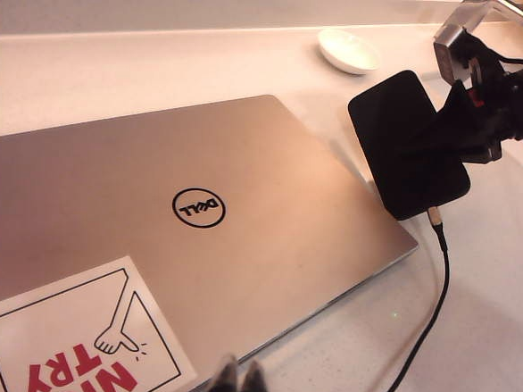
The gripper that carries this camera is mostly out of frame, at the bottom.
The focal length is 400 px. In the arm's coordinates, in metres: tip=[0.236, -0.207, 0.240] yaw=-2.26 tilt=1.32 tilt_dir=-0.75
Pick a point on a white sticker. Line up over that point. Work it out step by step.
White sticker: pixel (72, 357)
Going straight down, the gripper lands: below the image
Offset right in the image ≈ -0.067 m
Offset up in the image ≈ 0.059 m
Image right, in the arm's axes = (cos(yaw), sin(yaw)) = (cos(-2.26), sin(-2.26)) = (-0.636, -0.772)
Image up, in the arm's axes = (-sin(yaw), cos(yaw)) = (0.772, -0.636)
Move = offset right · image right + offset up · image up = -0.067 · (-0.636, -0.772) + 0.059 · (0.772, -0.636) = (0.088, 0.014) m
Target = tip + move = (0.236, -0.207) + (0.088, 0.014) = (0.324, -0.193) m
Length of the move = √(0.088² + 0.014²) = 0.089 m
Lined up already (within 0.02 m)? 0.089 ≥ 0.02, so no
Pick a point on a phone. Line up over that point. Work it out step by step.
Phone: pixel (407, 142)
Going straight down, the gripper lands: below the image
Offset right in the image ≈ 0.163 m
Offset up in the image ≈ 0.304 m
Image right, in the arm's axes = (cos(yaw), sin(yaw)) = (cos(-2.26), sin(-2.26)) = (-0.636, -0.772)
Image up, in the arm's axes = (-sin(yaw), cos(yaw)) = (0.772, -0.636)
Move = offset right · image right + offset up · image up = 0.163 · (-0.636, -0.772) + 0.304 · (0.772, -0.636) = (0.131, -0.319) m
Target = tip + move = (0.236, -0.207) + (0.131, -0.319) = (0.367, -0.526) m
Length of the move = √(0.131² + (-0.319)²) = 0.345 m
Lined up already (within 0.02 m)? 0.345 ≥ 0.02, so no
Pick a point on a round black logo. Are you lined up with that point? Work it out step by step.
Round black logo: pixel (199, 208)
Going straight down, the gripper lands: below the image
Offset right in the image ≈ -0.021 m
Offset up in the image ≈ 0.182 m
Image right, in the arm's axes = (cos(yaw), sin(yaw)) = (cos(-2.26), sin(-2.26)) = (-0.636, -0.772)
Image up, in the arm's axes = (-sin(yaw), cos(yaw)) = (0.772, -0.636)
Move = offset right · image right + offset up · image up = -0.021 · (-0.636, -0.772) + 0.182 · (0.772, -0.636) = (0.154, -0.100) m
Target = tip + move = (0.236, -0.207) + (0.154, -0.100) = (0.390, -0.307) m
Length of the move = √(0.154² + (-0.100)²) = 0.184 m
Lined up (within 0.02 m)? 0.184 ≥ 0.02, so no
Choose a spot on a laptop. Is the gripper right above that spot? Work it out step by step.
Laptop: pixel (183, 223)
Going straight down, the gripper lands: below the image
Offset right in the image ≈ -0.030 m
Offset up in the image ≈ 0.165 m
Image right, in the arm's axes = (cos(yaw), sin(yaw)) = (cos(-2.26), sin(-2.26)) = (-0.636, -0.772)
Image up, in the arm's axes = (-sin(yaw), cos(yaw)) = (0.772, -0.636)
Move = offset right · image right + offset up · image up = -0.030 · (-0.636, -0.772) + 0.165 · (0.772, -0.636) = (0.146, -0.082) m
Target = tip + move = (0.236, -0.207) + (0.146, -0.082) = (0.382, -0.289) m
Length of the move = √(0.146² + (-0.082)²) = 0.167 m
Lined up (within 0.02 m)? 0.167 ≥ 0.02, so no
